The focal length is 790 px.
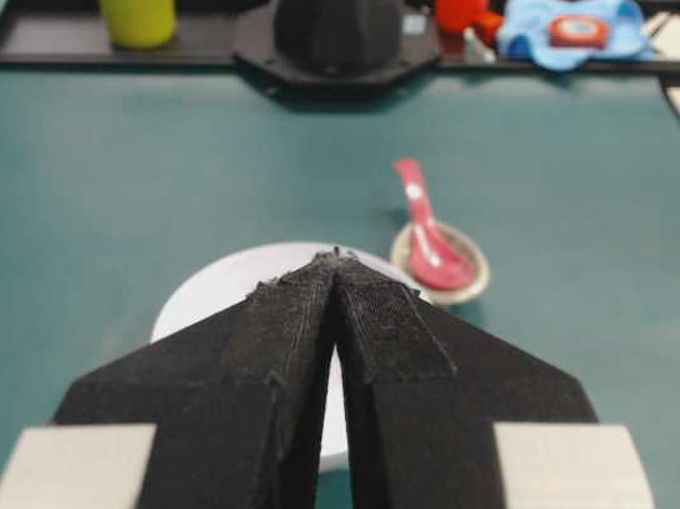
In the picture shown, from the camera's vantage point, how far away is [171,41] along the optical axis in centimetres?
85.0

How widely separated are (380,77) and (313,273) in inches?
26.73

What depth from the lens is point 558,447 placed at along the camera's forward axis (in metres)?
0.060

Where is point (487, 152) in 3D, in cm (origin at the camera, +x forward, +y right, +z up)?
(69.7, 12.9, 9.0)

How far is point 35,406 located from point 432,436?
433 mm

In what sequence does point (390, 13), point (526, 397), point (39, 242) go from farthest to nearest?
1. point (390, 13)
2. point (39, 242)
3. point (526, 397)

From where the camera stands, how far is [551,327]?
1.705ft

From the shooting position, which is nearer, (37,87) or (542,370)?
(542,370)

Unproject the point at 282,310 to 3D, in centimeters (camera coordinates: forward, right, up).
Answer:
(9.4, -0.7, -0.7)

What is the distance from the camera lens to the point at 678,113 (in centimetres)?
76.8

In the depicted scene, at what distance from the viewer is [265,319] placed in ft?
0.295

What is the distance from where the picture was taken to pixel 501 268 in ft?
1.866

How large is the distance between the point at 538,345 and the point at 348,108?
13.31 inches

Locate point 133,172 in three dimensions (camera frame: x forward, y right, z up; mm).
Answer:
(650, -170, 68)

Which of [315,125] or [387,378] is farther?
[315,125]

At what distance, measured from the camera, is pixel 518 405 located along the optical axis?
66 mm

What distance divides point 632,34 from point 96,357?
0.689 m

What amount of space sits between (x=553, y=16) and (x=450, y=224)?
40.9 cm

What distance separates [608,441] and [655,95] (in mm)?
808

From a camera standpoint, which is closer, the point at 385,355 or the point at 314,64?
the point at 385,355

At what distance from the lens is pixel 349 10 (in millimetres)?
768

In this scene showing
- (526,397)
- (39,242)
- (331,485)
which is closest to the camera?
(526,397)

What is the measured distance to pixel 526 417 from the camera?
2.53 inches
